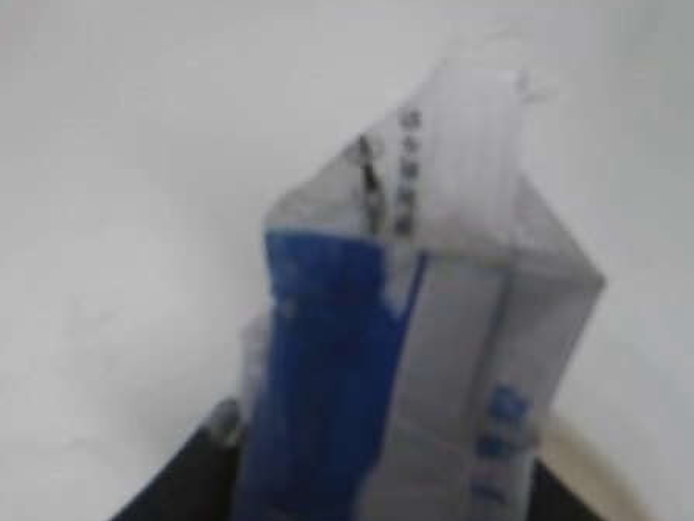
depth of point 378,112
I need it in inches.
11.9 inches
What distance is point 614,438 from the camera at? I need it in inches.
12.1 inches
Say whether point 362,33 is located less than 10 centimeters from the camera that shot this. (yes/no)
No
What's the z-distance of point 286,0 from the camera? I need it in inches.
11.8 inches
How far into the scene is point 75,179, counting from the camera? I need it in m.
0.276 meters
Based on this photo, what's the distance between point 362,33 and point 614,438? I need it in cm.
19.0 centimeters
